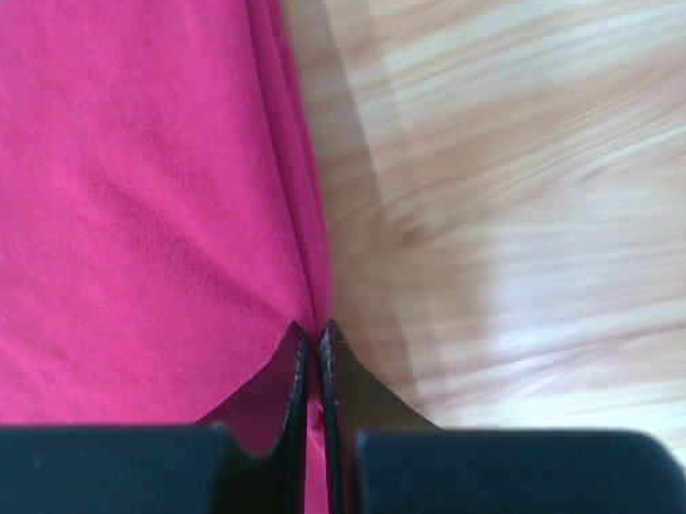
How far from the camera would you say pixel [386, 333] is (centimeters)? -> about 16.5 centimeters
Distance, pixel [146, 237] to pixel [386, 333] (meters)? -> about 0.082 meters
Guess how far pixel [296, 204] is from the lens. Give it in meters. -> about 0.149 meters
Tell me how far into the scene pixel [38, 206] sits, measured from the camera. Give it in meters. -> about 0.171 meters
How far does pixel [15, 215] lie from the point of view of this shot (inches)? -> about 6.8 inches
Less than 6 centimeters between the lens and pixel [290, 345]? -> no
